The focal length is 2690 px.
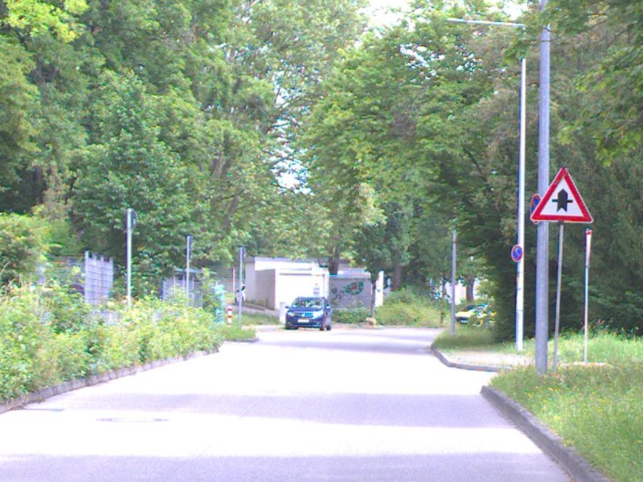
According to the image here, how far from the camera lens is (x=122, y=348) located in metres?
38.0

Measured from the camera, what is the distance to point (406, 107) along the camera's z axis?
79.9m

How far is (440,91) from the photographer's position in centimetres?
7912

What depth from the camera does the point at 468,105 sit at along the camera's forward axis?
3063 inches

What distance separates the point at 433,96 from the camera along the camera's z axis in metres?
79.4

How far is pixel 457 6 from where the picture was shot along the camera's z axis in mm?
78741

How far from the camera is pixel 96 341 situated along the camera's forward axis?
3644 centimetres
